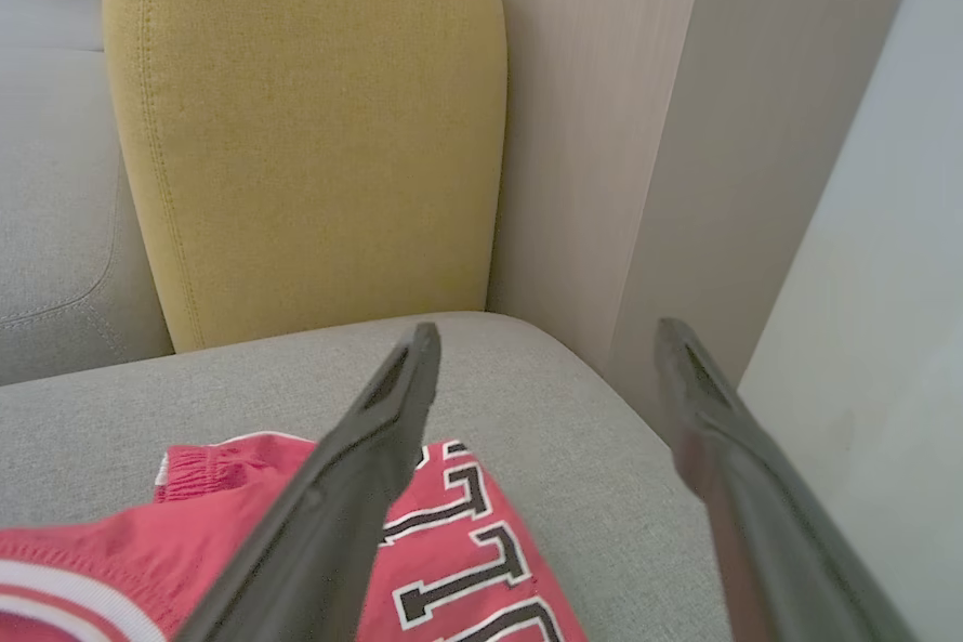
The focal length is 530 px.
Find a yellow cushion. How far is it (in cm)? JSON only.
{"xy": [301, 10], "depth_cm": 35.6}
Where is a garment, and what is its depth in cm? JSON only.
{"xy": [103, 580], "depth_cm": 16.0}
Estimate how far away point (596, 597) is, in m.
0.244
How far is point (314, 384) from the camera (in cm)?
34.7
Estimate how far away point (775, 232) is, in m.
0.498
